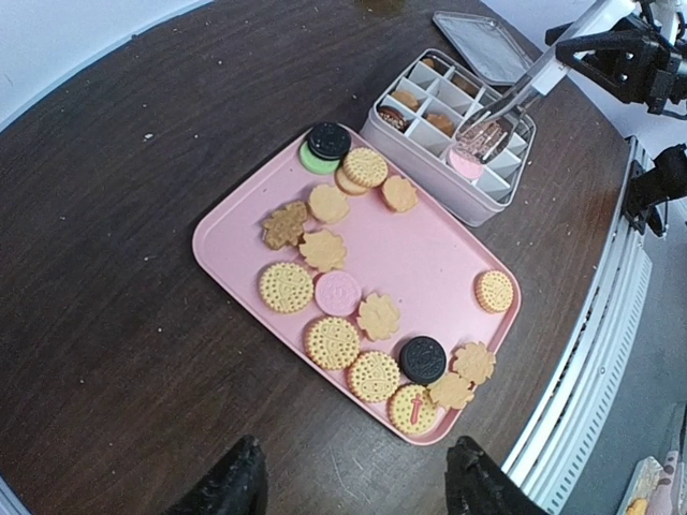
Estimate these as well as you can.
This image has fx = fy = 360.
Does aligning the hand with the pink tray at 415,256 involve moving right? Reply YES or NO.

YES

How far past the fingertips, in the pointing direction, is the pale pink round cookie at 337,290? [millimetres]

232mm

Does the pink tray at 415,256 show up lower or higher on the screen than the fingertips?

higher

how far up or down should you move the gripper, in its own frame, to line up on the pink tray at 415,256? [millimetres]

down: 55mm

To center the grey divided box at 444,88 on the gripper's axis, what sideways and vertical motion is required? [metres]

right: 0.112m; up: 0.126m

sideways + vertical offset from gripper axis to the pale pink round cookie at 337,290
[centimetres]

left: 1.8cm; down: 6.8cm

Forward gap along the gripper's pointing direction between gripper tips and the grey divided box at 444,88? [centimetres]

41.0cm

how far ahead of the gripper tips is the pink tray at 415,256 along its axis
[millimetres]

281mm

